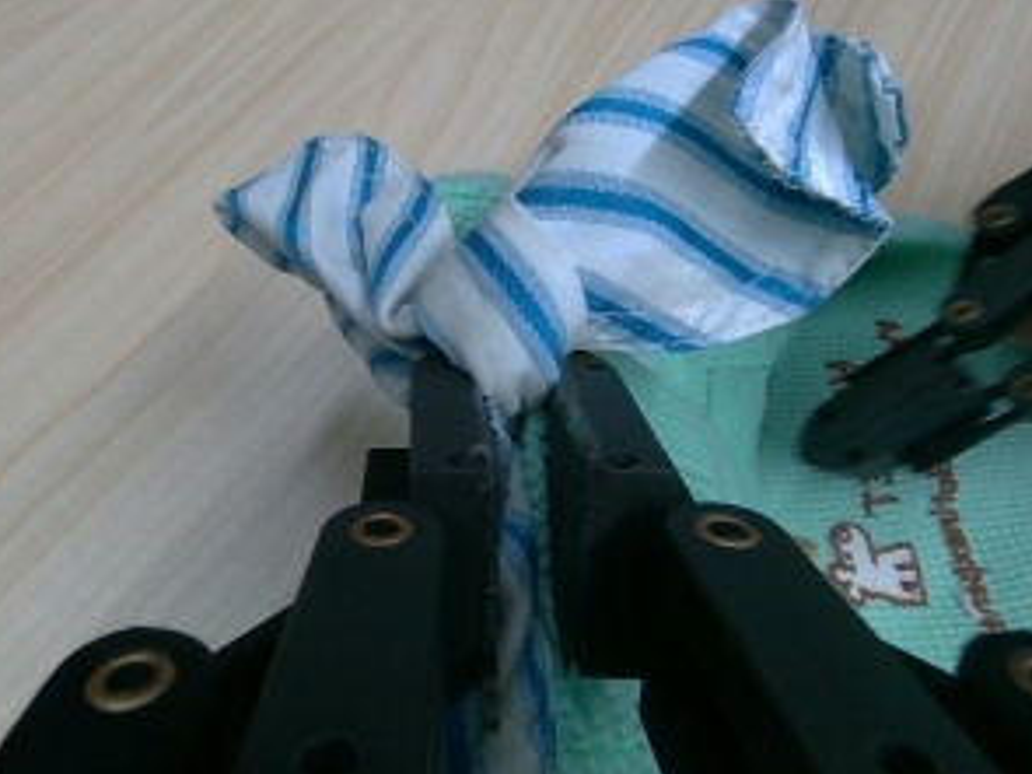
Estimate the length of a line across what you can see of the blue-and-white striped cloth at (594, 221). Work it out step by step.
True size ~ 8.4 cm
Edge pixels: (330, 303), (904, 125)
Size in the image = sqrt((904 - 330)**2 + (303 - 125)**2) = 601 px
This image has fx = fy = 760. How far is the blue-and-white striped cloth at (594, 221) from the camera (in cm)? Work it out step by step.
Depth = focal length * true size / size in the image = 760 * 8.4 / 601 = 10.6 cm
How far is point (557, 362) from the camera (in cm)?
10.2
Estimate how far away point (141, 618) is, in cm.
18.0
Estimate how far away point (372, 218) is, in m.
0.109
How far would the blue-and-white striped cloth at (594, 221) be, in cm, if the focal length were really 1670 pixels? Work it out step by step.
Depth = focal length * true size / size in the image = 1670 * 8.4 / 601 = 23.3 cm
